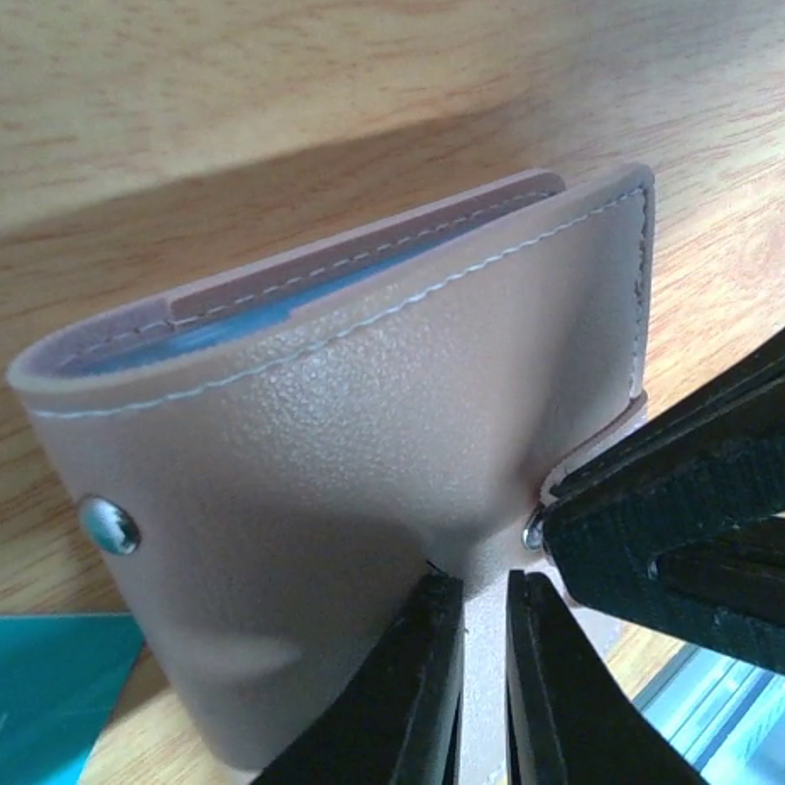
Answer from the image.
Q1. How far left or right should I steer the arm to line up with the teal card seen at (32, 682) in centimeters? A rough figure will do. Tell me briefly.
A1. Best guess: 5cm left.

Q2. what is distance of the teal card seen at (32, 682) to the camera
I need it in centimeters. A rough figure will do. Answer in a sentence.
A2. That's 7cm.

